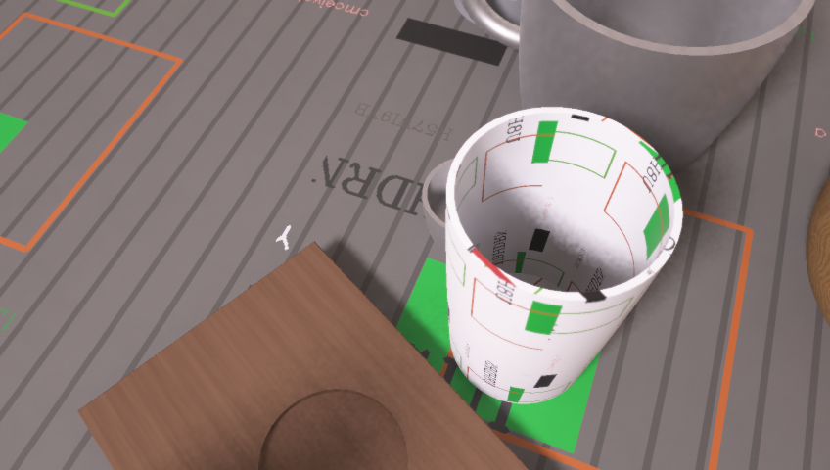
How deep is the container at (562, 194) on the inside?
8.7 centimeters
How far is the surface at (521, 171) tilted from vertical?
2°
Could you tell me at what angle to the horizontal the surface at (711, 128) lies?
84°
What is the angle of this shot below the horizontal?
59°
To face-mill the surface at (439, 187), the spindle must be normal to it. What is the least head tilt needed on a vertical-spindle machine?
83°
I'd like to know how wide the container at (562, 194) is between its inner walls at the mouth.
5.5 centimeters
